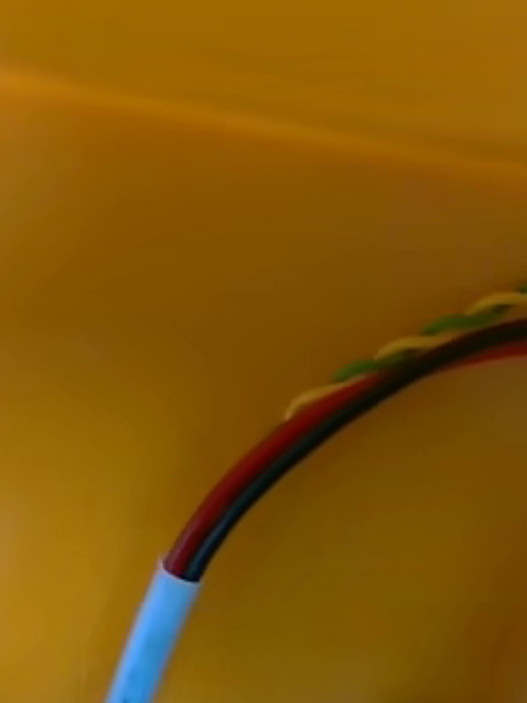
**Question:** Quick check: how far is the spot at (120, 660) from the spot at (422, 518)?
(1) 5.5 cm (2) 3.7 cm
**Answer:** 2

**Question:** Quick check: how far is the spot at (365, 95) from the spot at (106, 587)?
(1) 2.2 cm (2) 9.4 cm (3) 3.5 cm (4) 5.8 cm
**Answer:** 4

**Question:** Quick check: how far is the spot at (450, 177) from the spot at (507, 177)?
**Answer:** 0.5 cm.

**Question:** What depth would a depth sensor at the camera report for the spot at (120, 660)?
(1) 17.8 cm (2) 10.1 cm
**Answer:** 2

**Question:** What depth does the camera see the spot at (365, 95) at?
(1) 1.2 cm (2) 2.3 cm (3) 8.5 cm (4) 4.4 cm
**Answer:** 3

